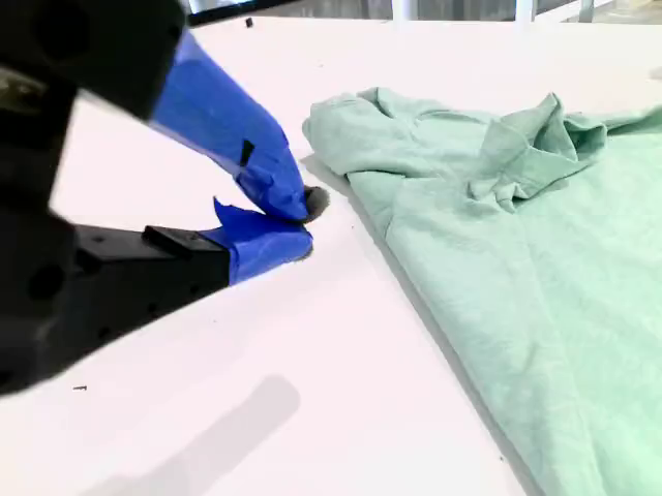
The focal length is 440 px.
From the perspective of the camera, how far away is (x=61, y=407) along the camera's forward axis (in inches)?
6.08

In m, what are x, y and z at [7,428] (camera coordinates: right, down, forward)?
(-0.113, 0.068, 0.149)

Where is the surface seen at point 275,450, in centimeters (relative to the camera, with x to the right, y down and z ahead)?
(-2.2, 6.7, 13.0)

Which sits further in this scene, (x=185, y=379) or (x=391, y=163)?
(x=391, y=163)

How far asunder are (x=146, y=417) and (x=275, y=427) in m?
0.044

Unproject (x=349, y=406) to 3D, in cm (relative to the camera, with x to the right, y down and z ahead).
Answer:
(-0.2, 5.7, 13.9)

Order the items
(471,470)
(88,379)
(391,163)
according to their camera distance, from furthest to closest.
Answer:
1. (391,163)
2. (88,379)
3. (471,470)

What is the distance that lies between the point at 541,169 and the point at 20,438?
232 millimetres

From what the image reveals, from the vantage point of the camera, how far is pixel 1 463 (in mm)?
138

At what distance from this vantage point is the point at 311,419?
0.450 feet

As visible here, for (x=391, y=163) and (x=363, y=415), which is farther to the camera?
(x=391, y=163)

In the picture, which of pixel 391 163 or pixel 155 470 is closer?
pixel 155 470

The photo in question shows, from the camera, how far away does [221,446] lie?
133 millimetres

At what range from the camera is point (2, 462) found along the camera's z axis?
13.8 cm

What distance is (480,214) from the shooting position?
192 millimetres

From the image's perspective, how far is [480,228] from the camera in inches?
7.25

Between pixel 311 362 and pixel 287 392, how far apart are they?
0.014 m

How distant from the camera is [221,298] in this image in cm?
19.5

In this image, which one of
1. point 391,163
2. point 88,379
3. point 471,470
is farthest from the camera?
point 391,163

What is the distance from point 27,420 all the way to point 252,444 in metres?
0.081

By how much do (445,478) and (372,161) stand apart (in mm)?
164

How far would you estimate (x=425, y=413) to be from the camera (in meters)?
0.134

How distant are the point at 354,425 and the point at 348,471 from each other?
14mm
